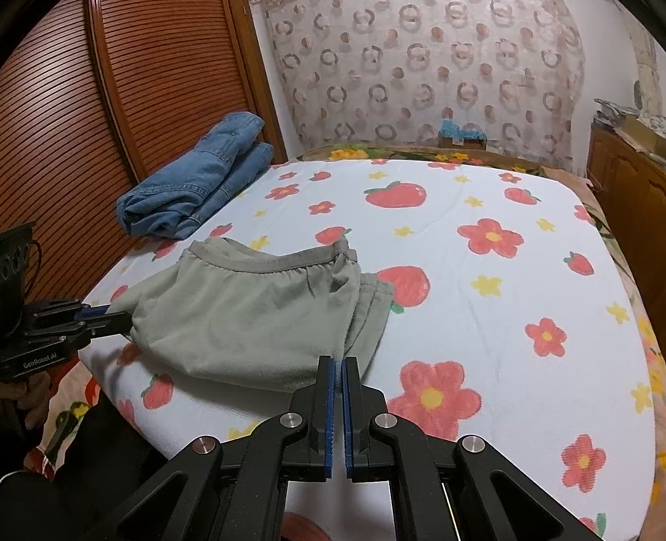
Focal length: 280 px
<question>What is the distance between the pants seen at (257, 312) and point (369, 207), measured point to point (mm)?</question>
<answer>197 millimeters</answer>
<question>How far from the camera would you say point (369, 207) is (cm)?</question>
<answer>34.0 centimeters</answer>
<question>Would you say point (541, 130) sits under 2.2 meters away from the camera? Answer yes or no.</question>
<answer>Yes</answer>
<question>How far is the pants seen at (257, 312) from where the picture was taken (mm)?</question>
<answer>204 millimeters</answer>
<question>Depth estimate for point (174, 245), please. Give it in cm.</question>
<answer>38.1 centimeters</answer>
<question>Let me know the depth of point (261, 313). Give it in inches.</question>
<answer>8.0 inches</answer>
